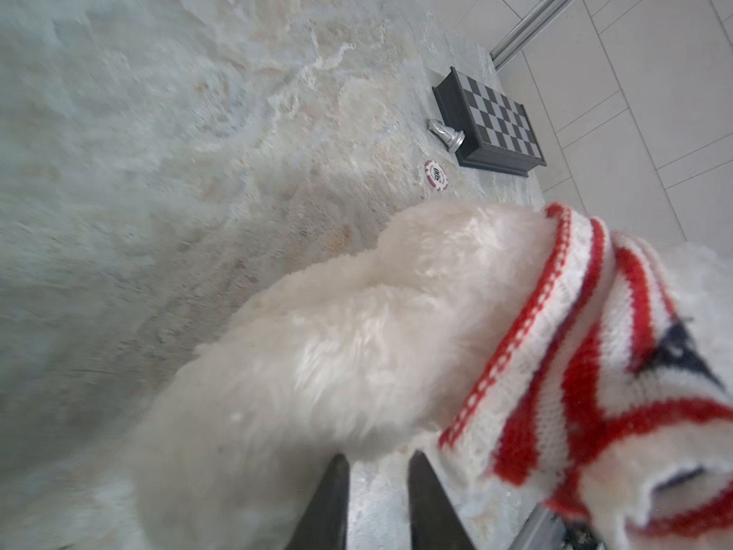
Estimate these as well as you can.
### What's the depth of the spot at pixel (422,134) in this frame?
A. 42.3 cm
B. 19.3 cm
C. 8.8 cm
A

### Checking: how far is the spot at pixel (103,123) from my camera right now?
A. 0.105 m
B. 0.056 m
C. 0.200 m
C

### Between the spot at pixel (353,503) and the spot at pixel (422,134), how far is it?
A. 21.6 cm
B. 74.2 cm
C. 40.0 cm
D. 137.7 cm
C

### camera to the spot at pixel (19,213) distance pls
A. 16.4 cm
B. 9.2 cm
A

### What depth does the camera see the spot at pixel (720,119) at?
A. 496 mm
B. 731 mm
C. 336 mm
A

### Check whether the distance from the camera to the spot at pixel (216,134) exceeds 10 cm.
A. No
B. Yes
B

